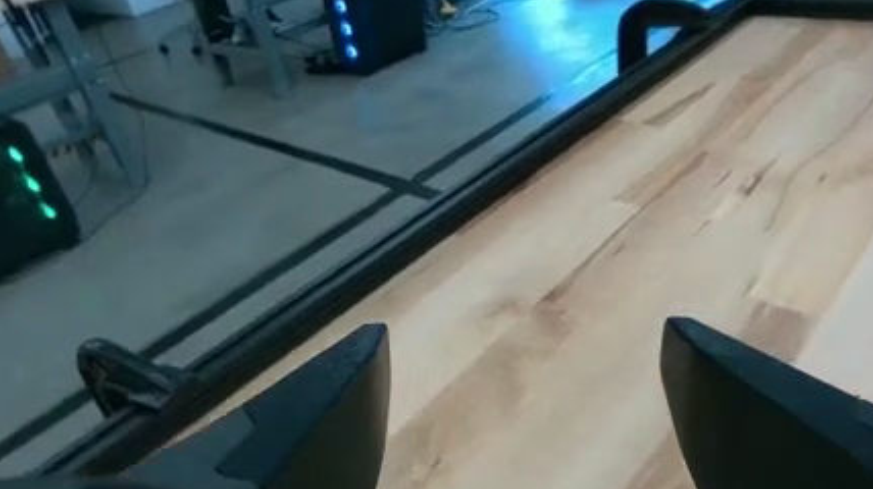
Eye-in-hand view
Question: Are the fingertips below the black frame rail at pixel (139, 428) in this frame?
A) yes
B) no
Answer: B) no

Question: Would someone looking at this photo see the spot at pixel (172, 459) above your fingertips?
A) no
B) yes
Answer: A) no

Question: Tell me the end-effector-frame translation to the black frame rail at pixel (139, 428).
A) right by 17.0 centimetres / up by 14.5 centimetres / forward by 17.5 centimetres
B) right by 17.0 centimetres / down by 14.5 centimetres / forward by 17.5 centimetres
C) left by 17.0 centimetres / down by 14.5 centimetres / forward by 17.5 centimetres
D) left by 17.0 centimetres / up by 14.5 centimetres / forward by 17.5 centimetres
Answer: C) left by 17.0 centimetres / down by 14.5 centimetres / forward by 17.5 centimetres

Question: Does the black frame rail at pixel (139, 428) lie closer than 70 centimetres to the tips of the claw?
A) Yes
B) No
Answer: A) Yes

